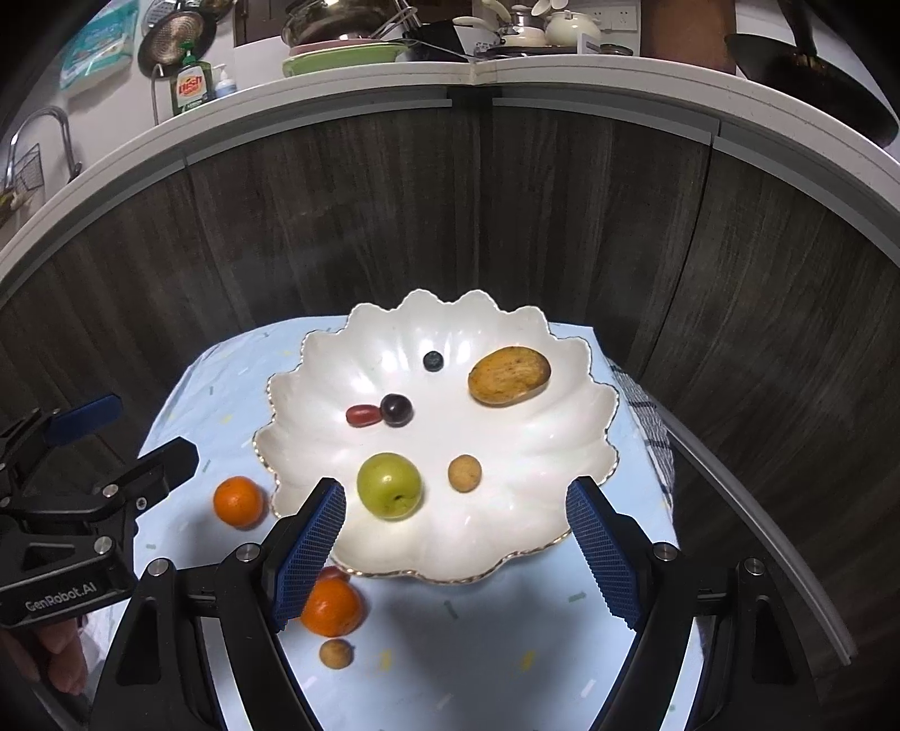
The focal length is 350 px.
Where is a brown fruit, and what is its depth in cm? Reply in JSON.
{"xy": [511, 374], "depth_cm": 30.5}
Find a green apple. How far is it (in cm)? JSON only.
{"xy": [388, 483], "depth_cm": 22.9}
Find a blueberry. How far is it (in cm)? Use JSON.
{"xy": [432, 361], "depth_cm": 35.4}
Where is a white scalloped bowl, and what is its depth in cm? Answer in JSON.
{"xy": [532, 445], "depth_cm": 29.4}
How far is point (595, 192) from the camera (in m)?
0.34
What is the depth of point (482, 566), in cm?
18.0
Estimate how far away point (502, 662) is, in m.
0.18
